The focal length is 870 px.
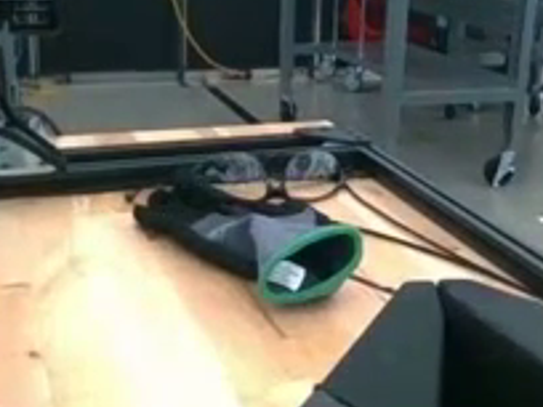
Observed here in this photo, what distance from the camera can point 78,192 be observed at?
75.7 centimetres

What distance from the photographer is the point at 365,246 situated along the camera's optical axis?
26.13 inches

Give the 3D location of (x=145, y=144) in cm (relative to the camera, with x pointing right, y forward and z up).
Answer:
(-12.0, 85.0, 5.8)

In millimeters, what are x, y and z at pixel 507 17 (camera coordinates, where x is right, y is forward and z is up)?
(1030, 3636, 812)

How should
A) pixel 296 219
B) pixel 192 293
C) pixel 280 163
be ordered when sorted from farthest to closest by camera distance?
1. pixel 280 163
2. pixel 296 219
3. pixel 192 293

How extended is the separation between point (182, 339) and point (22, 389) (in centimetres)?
9.5

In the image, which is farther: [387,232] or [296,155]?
[296,155]

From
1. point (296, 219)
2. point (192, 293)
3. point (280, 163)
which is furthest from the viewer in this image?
point (280, 163)

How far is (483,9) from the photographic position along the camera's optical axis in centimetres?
373.4

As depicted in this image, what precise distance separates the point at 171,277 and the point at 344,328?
0.435ft

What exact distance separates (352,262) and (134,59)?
451.3 centimetres

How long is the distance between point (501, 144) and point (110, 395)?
12.611 feet

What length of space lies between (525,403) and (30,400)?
423mm

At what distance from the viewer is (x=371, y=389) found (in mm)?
75

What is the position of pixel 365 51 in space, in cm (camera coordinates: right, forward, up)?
(52.4, 463.8, 83.0)

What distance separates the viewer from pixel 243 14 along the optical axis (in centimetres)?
495.2

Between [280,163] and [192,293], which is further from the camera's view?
[280,163]

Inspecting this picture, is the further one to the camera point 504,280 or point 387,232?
point 387,232

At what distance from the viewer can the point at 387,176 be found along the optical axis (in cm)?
80.1

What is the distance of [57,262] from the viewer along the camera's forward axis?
0.621m

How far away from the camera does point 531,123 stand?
4432 millimetres

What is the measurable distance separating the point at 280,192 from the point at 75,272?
204mm

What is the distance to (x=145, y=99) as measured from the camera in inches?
177.52
